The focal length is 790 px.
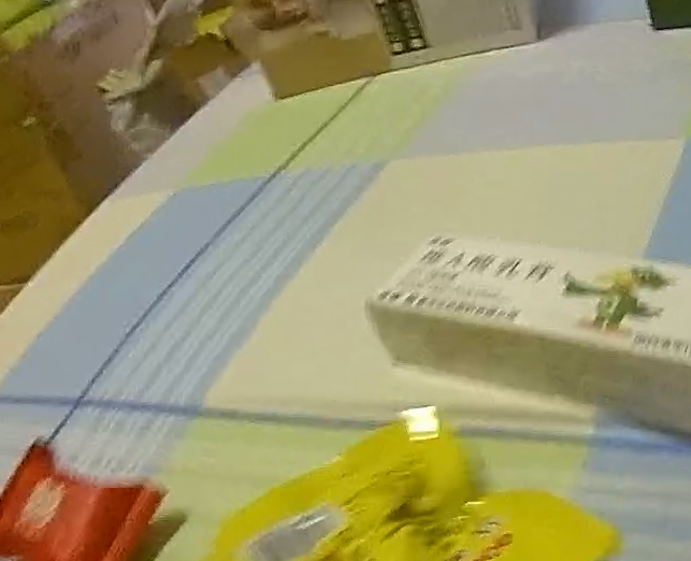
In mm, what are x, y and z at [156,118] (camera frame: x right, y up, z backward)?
(-269, 237, -1116)

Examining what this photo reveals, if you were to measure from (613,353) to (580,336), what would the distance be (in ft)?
0.033

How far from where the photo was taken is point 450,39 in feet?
1.612

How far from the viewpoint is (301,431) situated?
0.855ft

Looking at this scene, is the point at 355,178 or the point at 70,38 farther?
the point at 70,38

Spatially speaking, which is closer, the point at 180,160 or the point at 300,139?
the point at 300,139

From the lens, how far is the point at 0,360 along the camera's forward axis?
0.400 metres

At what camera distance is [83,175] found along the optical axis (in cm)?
113.3

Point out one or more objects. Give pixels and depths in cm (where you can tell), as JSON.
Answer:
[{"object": "yellow snack packet", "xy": [412, 554]}, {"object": "red candy packet", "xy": [62, 516], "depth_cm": 23.7}, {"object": "white medicine box", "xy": [582, 337], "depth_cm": 20.7}]

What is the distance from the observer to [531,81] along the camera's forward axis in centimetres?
43.2

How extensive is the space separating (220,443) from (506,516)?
5.66 inches

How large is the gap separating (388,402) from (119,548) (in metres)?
0.097

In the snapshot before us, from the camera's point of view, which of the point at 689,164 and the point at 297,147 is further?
the point at 297,147

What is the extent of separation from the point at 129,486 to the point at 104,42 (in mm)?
1109

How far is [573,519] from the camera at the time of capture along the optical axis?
0.142 m

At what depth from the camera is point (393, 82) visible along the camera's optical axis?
50.0cm

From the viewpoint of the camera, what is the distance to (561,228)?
0.301m

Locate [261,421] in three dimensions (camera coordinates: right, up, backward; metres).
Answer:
(-0.029, -0.048, -0.273)
